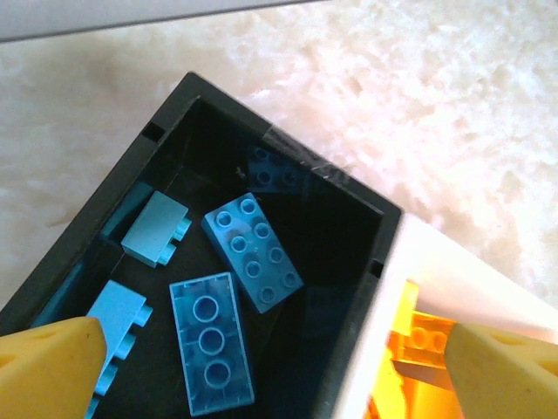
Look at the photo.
- Tell me: the white bin at pixel column 453, row 279 or the black bin at pixel column 105, row 188, which is nearer the camera? Tell me briefly.
- That's the black bin.
- Which of these is closer to the viewer: the point at column 298, row 201 or the point at column 320, row 353? Tell me briefly.
- I'd say the point at column 320, row 353.
- Estimate the distance between the camera and the point at column 186, row 163. (in m) Tell me briefly.
- It's roughly 0.212 m from the lens.
- What is the Euclidean distance between the white bin at pixel column 453, row 279 and the black bin at pixel column 105, row 188 in m? Tell me briefly.
- Around 0.174 m, point to point.
- I need the actual distance from the point at column 186, row 163 to the point at column 81, row 247, not the on-screen one. (in m) Tell me briefly.
- approx 0.104 m
